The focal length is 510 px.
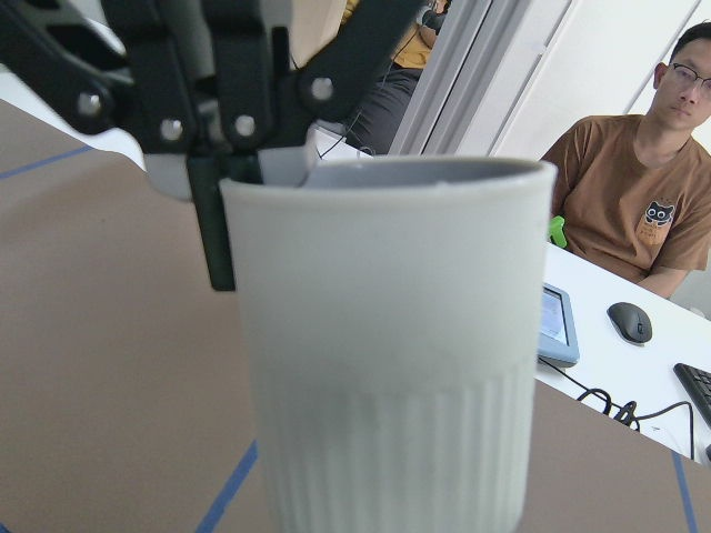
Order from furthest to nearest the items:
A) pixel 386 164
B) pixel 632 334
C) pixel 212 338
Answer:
pixel 632 334
pixel 212 338
pixel 386 164

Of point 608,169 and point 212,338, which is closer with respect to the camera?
point 212,338

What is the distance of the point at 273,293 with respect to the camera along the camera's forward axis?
0.418ft

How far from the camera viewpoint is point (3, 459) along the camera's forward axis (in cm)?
33.0

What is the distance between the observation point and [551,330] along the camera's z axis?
850 mm

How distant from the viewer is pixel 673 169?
1368 millimetres

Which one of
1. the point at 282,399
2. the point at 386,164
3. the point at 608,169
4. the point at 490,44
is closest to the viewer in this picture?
the point at 282,399

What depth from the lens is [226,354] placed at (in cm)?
46.7

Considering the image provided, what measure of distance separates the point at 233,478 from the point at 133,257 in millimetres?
264

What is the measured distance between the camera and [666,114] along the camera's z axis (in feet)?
4.33

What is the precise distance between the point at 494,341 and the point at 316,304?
4.7 centimetres

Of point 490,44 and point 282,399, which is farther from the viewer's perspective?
point 490,44

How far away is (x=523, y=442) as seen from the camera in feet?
0.51

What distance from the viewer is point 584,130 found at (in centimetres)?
145.0

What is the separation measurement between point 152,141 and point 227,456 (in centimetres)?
31.4

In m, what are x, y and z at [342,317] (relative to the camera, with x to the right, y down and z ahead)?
(-0.003, 0.012, 0.122)

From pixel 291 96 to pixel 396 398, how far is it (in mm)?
78

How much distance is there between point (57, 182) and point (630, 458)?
2.299 feet

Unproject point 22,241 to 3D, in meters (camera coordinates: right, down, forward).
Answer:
(-0.320, -0.022, 0.491)

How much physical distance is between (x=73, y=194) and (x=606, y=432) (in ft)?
2.13

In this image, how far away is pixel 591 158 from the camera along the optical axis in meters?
1.44

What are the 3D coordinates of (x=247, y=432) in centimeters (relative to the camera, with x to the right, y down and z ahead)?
(-8.8, 13.4, 41.0)

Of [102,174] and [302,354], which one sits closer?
[302,354]
